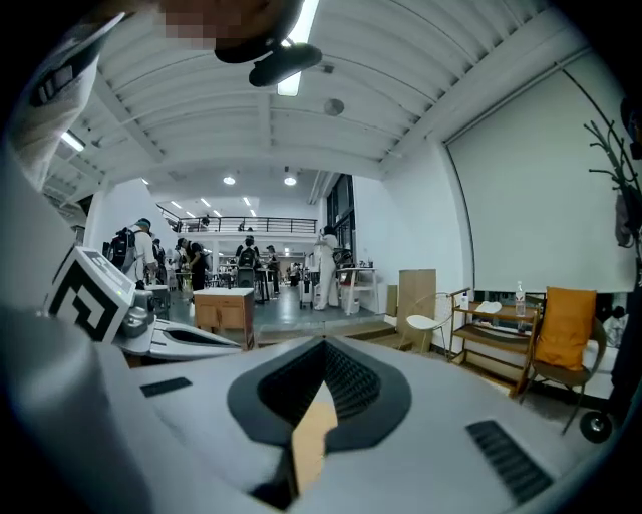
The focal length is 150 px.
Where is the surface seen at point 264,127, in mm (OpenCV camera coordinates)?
(-707, -1604, 1426)

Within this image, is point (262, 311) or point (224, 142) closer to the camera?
point (224, 142)

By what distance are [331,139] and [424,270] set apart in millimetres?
2240

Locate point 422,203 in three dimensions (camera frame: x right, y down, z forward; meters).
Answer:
(1.279, -0.739, 1.683)

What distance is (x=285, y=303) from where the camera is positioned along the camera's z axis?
3.223 metres

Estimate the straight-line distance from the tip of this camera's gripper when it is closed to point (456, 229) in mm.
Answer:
1838

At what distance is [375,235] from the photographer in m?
2.794

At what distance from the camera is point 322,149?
211.0 cm

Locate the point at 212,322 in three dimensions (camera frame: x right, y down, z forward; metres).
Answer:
(-1.188, 0.663, 1.359)

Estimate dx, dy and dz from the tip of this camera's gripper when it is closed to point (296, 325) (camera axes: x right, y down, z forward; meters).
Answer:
(-0.354, 0.829, 1.858)

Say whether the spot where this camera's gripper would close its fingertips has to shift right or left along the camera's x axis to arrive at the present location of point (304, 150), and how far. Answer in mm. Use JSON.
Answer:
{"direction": "left", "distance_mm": 278}

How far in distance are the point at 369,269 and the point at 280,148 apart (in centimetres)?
227.9

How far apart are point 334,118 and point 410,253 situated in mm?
2038

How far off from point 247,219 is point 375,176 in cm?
404.0

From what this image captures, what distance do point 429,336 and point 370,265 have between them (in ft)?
4.362

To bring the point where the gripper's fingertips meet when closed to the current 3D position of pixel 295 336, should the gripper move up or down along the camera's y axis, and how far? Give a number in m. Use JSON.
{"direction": "down", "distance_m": 0.871}

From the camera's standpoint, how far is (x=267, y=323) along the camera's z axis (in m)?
1.934

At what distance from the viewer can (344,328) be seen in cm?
197.9

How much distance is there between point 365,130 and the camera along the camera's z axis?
67.03 inches

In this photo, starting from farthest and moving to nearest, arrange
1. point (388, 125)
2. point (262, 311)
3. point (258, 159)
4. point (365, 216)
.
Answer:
point (365, 216), point (262, 311), point (258, 159), point (388, 125)

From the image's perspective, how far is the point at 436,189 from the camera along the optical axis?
4.764ft

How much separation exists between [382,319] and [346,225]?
3.410 m

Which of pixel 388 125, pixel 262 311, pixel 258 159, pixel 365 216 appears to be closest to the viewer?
pixel 388 125

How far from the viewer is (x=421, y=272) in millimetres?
1714

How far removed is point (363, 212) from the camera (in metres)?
3.243

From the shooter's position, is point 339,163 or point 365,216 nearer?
point 339,163

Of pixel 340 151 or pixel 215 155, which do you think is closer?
pixel 215 155
